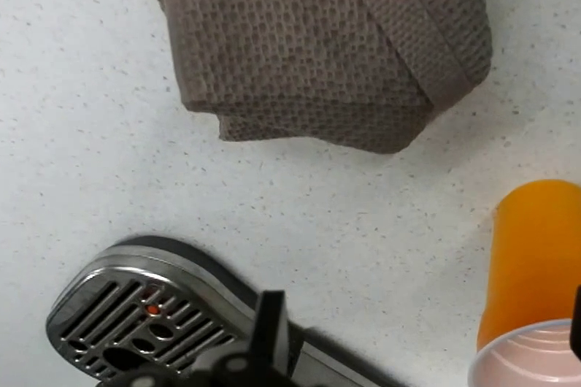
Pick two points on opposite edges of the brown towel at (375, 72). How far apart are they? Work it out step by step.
Real size ≈ 13.2 cm
Opposite edges: (176, 72), (487, 72)
Size in pixels = 487 - 176 = 311 px
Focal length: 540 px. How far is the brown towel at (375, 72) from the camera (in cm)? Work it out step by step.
Depth = focal length * real size / size in pixels = 540 * 13.2 / 311 = 22.9 cm
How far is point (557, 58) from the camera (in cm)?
25.9
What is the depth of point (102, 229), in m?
0.397
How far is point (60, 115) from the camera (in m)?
0.326
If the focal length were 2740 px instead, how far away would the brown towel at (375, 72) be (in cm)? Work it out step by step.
Depth = focal length * real size / size in pixels = 2740 * 13.2 / 311 = 116.3 cm
